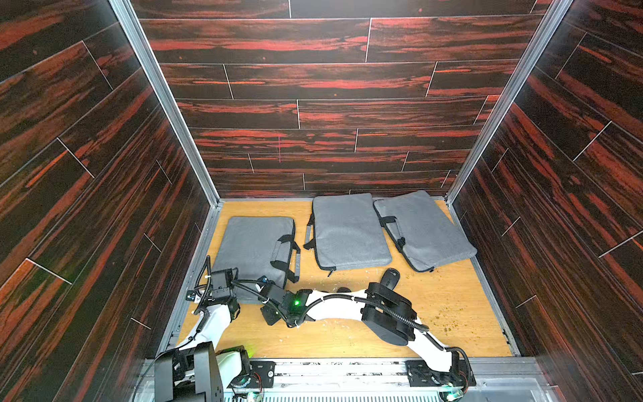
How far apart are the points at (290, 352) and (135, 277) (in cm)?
52.9
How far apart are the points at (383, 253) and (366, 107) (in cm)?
55.2
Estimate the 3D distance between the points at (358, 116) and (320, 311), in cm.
69.7
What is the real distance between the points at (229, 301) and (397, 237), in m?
0.70
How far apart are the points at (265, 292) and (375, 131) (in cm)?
71.9
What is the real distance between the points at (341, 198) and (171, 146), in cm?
73.9
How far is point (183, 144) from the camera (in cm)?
97.8
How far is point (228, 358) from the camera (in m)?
0.60
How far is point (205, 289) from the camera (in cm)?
68.9
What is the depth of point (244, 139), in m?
0.98
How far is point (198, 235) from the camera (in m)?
1.14
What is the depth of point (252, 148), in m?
1.01
